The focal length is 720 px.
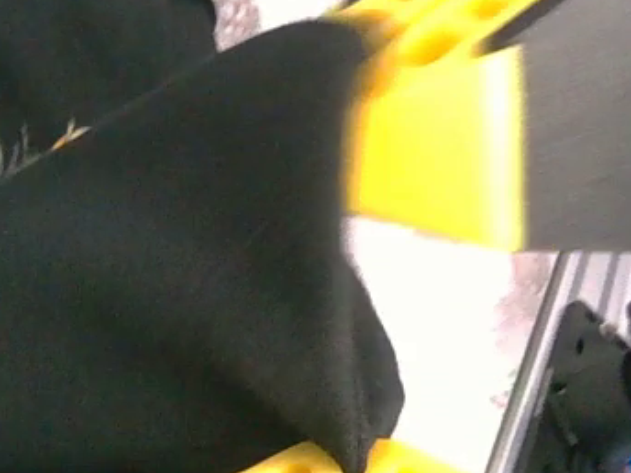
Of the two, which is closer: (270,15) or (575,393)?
(575,393)

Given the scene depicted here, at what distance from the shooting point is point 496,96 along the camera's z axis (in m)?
0.106

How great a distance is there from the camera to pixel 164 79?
0.406 meters

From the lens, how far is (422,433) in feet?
1.373

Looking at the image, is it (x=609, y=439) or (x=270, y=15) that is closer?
(x=609, y=439)

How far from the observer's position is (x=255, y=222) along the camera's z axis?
0.102 meters

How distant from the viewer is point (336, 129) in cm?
10.6

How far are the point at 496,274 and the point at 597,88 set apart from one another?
0.423 metres

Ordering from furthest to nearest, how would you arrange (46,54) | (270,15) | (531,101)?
(270,15) → (46,54) → (531,101)

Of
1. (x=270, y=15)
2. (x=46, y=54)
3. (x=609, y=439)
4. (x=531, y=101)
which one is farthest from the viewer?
(x=270, y=15)

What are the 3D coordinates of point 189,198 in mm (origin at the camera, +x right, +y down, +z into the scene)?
(-18, -6, 106)

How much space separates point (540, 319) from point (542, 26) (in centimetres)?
45.3

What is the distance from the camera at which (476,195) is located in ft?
0.373

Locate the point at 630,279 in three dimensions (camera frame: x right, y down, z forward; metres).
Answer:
(0.272, 0.037, 0.613)

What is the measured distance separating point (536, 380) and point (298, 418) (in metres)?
0.430

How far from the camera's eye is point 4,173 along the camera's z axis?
0.351 metres

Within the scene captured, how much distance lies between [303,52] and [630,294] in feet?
1.849

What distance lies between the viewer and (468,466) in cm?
42.5

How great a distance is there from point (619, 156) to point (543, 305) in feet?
1.445

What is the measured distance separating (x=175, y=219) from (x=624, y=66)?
0.245 ft

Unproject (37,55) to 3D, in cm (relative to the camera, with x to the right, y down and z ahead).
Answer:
(-14.5, -9.4, 37.7)

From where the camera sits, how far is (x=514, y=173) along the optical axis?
113 mm
